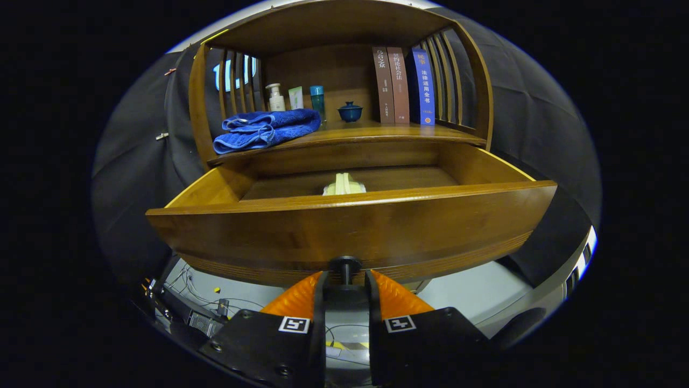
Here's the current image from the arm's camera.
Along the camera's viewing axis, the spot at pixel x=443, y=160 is 37.1cm out.
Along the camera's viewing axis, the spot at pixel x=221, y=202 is 27.2cm out.
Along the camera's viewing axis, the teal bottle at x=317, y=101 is 41.1cm out.
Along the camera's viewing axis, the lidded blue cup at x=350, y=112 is 40.9cm out.
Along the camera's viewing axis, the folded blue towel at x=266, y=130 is 23.7cm out.
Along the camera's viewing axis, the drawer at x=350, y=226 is 12.6cm out.
